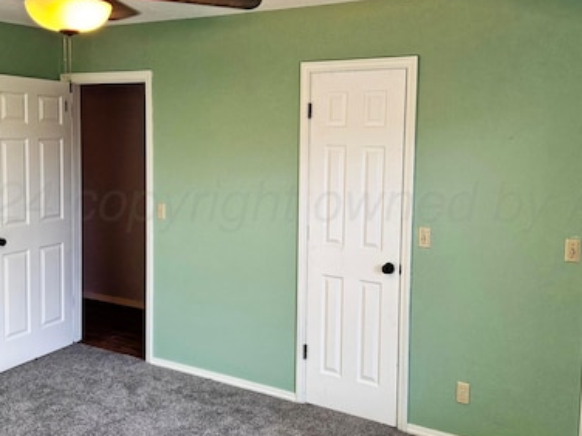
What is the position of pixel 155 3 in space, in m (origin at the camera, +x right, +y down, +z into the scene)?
(-0.77, -1.22, 3.64)

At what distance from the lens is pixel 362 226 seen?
3.63 m

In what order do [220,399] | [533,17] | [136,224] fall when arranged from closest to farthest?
1. [533,17]
2. [220,399]
3. [136,224]

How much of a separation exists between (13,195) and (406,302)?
2.70 meters

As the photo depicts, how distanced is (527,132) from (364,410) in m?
1.80

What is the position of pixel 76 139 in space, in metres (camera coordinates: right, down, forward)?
(-1.62, -0.59, 4.84)

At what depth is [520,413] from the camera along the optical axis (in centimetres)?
328

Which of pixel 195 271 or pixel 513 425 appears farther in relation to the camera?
pixel 195 271

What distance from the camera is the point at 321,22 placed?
3.64 metres

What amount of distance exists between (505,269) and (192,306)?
2080 mm

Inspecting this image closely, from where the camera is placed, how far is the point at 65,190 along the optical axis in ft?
15.6

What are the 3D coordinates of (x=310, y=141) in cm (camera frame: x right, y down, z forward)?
(11, -45, 375)

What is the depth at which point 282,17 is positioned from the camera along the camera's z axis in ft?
12.4

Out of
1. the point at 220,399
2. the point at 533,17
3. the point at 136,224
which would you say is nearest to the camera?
the point at 533,17

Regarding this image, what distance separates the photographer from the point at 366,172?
359cm

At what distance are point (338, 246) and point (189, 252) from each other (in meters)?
1.12

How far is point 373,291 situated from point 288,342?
69 cm

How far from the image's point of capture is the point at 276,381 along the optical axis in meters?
4.05

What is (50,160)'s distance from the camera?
4597 millimetres

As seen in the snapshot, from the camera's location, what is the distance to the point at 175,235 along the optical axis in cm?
436

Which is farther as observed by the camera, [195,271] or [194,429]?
[195,271]

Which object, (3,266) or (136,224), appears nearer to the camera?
(3,266)

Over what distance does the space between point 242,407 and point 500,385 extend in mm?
1493
